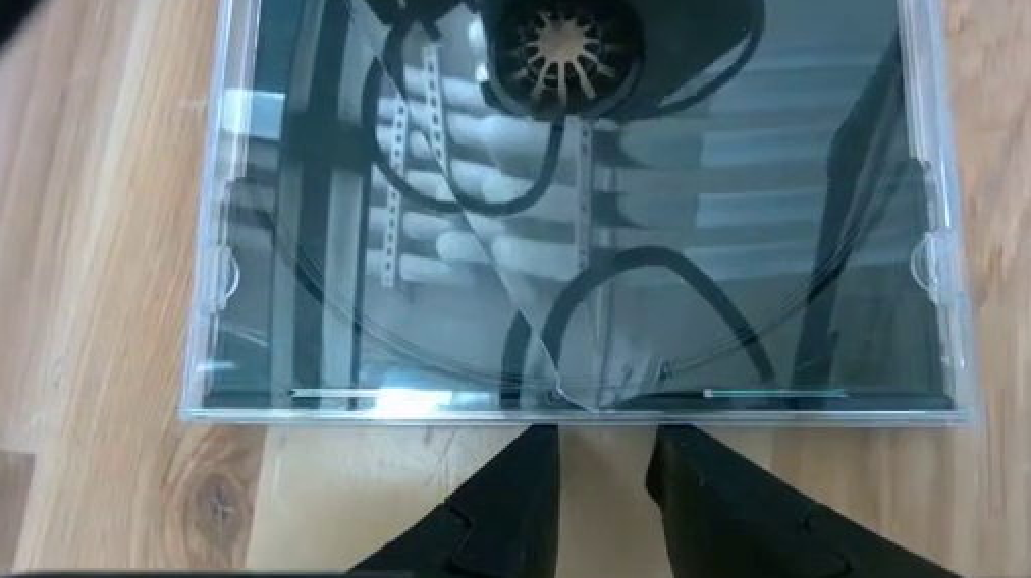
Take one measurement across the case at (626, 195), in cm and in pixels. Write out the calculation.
Real span ≈ 13.0 cm
Edge pixels: (202, 195), (956, 195)
Span in pixels = 956 − 202 = 754 px
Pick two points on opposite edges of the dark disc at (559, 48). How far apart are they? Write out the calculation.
Real span ≈ 2.7 cm
Edge pixels: (490, 48), (642, 48)
Span in pixels = 642 − 490 = 152 px
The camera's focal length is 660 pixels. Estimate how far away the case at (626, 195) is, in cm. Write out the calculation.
Depth = focal length × real span / span in pixels = 660 × 13.0 / 754 = 11.4 cm
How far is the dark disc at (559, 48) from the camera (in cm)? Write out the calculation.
Depth = focal length × real span / span in pixels = 660 × 2.7 / 152 = 11.7 cm
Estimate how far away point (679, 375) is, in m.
0.107
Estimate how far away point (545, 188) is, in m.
0.112
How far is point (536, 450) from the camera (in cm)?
9.1
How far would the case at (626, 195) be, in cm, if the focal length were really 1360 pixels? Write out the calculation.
Depth = focal length × real span / span in pixels = 1360 × 13.0 / 754 = 23.4 cm
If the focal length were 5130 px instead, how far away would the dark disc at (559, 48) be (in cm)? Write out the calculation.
Depth = focal length × real span / span in pixels = 5130 × 2.7 / 152 = 91.1 cm
